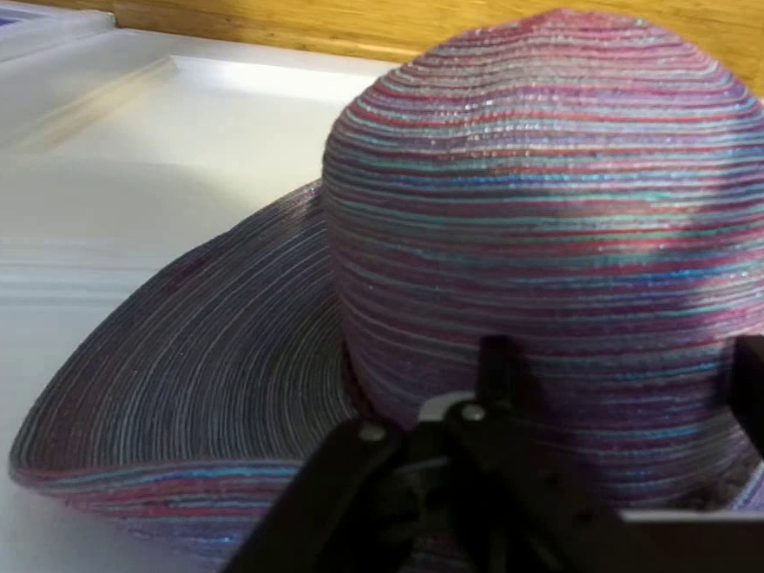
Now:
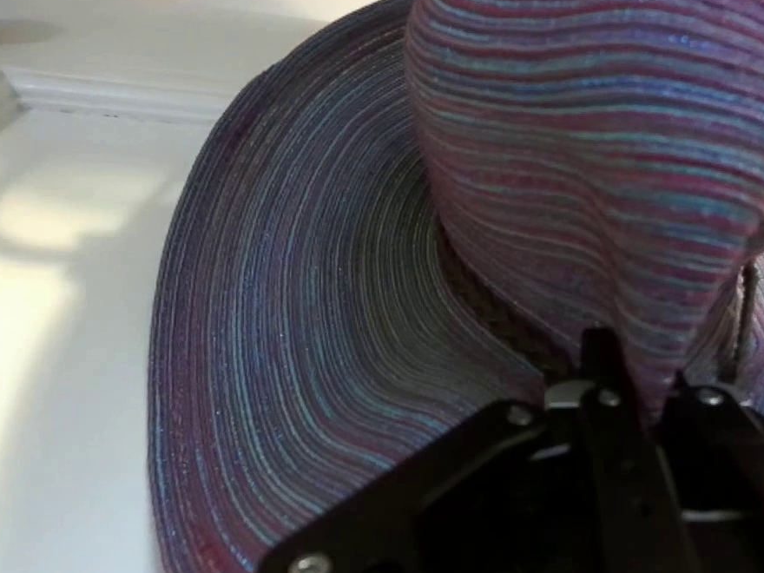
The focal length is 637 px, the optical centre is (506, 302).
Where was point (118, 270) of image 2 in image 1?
out of view
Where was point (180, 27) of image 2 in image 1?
[35, 184]
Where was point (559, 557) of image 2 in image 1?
on the gripper
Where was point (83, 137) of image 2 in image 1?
out of view
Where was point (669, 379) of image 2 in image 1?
on the gripper
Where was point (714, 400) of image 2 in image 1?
on the gripper
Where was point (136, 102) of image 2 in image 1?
out of view
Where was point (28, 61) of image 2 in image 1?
out of view
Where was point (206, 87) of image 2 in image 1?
[45, 257]
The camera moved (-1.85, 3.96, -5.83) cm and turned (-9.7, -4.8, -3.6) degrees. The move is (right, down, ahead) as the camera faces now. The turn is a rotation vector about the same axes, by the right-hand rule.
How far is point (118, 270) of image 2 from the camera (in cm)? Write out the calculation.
In image 1: out of view, so can't triangulate
Depth by eye ~ 26.3 cm
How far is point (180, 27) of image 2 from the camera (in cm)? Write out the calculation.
In image 1: (35, 184)
Lens distortion: small
Without the rotation = (35, 184) rotated by (9.7, 4.8, 3.6) degrees = (104, 50)
Disparity in x = 104 - 180 = -76 px
Pixels from centre = 104 - 506 = -402 px
Depth = (focal length * move right - pixels from centre * move ahead) / disparity = (637 * (-1.85) - (-402) * (-5.83)) / (-76) = (-1178.45 - 2343.66) / (-76) = -3522.11 / (-76) = 46.3 cm
